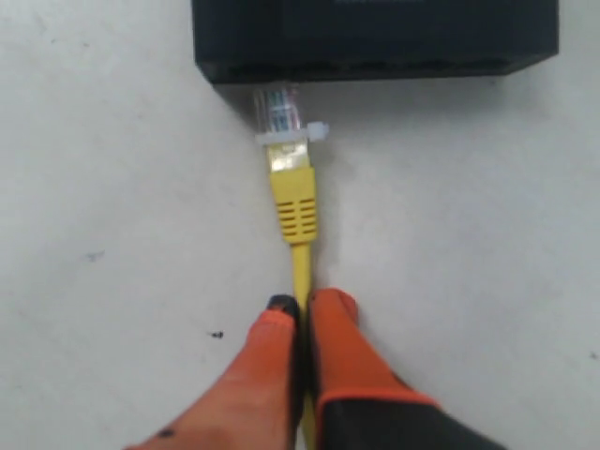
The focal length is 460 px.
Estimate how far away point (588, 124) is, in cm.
13.2
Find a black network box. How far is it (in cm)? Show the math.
Position in the image: (250, 41)
Opposite edges: (195, 41), (558, 41)
Size in pixels = 558 − 195 = 363 px
Actual size ≈ 8.2 cm
Distance = focal length × actual size / size in pixels = 460 × 8.2 / 363 = 10.4 cm
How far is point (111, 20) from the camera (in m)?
0.12
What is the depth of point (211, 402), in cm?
7.2
